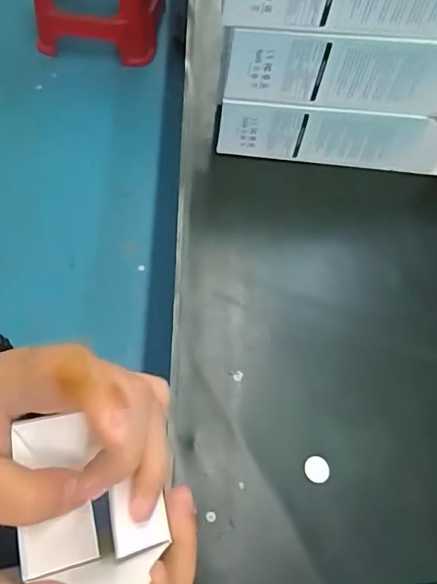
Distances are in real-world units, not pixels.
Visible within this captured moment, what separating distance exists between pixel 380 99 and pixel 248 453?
27.7 centimetres

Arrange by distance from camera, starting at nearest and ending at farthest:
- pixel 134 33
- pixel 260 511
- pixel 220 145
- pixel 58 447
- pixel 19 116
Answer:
pixel 58 447 → pixel 260 511 → pixel 220 145 → pixel 134 33 → pixel 19 116

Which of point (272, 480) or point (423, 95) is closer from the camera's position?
point (272, 480)

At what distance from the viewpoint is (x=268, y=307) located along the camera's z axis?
37.8 cm

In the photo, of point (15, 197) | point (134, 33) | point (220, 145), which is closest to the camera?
point (220, 145)

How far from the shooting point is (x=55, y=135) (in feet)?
5.93

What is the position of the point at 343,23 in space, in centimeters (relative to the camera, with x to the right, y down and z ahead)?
(8.4, -18.2, 32.7)

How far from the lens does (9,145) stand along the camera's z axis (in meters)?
1.79

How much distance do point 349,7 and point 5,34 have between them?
155.6 centimetres

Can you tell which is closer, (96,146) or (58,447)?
(58,447)

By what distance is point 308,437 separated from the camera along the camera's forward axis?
336 millimetres

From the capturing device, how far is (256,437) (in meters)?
0.33

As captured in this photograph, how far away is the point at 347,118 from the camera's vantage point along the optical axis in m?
0.39

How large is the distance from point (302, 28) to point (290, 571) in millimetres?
342

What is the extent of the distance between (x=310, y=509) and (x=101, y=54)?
156.9cm

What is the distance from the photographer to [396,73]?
36.1 centimetres

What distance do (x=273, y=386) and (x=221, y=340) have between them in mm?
48

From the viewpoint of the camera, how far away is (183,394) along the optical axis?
338mm

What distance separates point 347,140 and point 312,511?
0.28 m

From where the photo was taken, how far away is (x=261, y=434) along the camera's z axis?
1.093 feet

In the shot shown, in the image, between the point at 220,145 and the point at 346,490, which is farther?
the point at 220,145

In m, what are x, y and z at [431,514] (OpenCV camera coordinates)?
(0.125, 0.131, 0.315)

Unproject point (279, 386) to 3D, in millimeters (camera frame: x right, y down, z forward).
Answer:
(41, 64, 351)
